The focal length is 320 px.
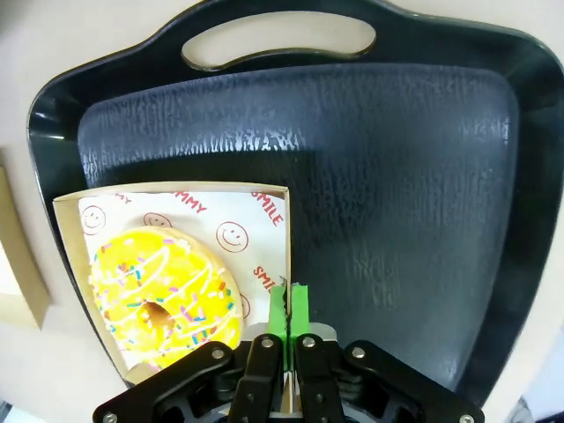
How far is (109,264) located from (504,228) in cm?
22.4

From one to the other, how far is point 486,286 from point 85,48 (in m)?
0.286

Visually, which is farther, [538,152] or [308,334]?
[538,152]

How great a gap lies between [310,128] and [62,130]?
0.460ft

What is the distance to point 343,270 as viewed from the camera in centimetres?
17.6

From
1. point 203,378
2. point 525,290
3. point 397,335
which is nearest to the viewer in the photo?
point 203,378

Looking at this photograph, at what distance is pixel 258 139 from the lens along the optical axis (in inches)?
5.96

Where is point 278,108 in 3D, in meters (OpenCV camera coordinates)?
(-0.002, -0.052, 0.145)

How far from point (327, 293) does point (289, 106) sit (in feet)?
0.351

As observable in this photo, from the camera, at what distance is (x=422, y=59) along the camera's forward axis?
0.126m

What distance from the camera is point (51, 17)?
0.132 metres

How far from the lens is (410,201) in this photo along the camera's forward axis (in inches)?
6.17

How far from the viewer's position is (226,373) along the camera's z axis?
92 millimetres

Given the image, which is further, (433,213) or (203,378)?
(433,213)

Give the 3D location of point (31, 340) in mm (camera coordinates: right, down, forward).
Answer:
(-287, 139, 264)

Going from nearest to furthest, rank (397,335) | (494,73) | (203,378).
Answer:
1. (203,378)
2. (494,73)
3. (397,335)

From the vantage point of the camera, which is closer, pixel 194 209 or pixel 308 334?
pixel 308 334

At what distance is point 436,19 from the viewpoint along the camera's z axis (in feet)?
0.336

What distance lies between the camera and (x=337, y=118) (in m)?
0.144

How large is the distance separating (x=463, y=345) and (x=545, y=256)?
0.316 ft

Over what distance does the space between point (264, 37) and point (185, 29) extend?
0.039m

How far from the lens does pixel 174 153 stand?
0.158 m

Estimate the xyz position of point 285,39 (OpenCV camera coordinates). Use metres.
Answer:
(0.001, -0.083, 0.131)
